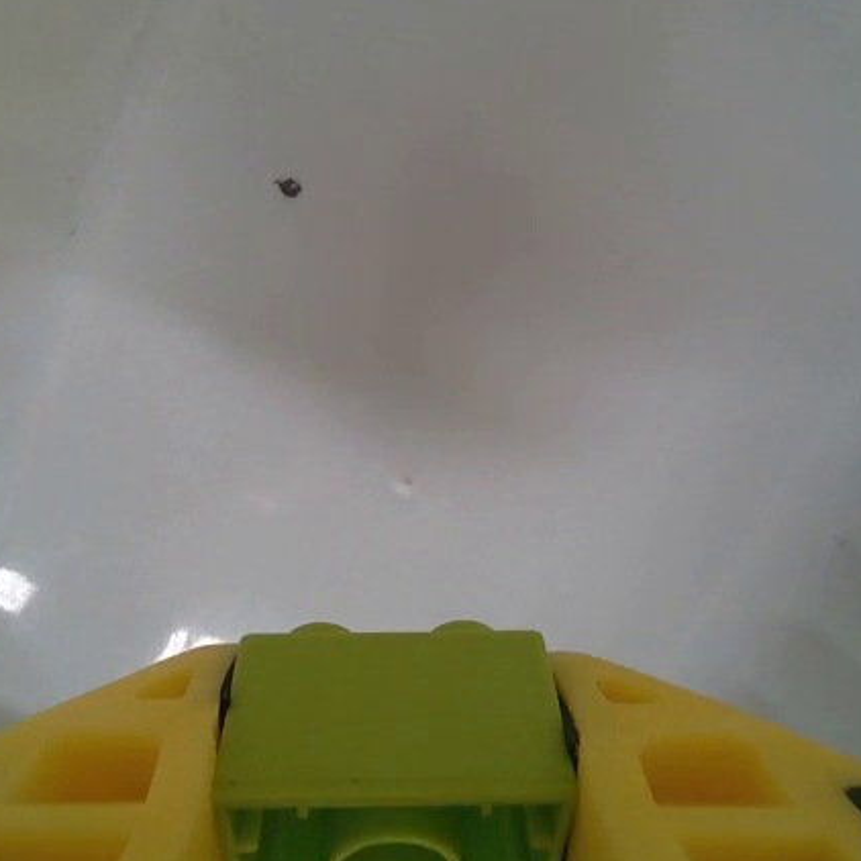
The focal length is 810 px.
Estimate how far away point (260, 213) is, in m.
0.12
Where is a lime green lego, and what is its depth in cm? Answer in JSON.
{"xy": [388, 757], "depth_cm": 6.5}
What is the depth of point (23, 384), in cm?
12.5
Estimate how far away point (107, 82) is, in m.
0.11
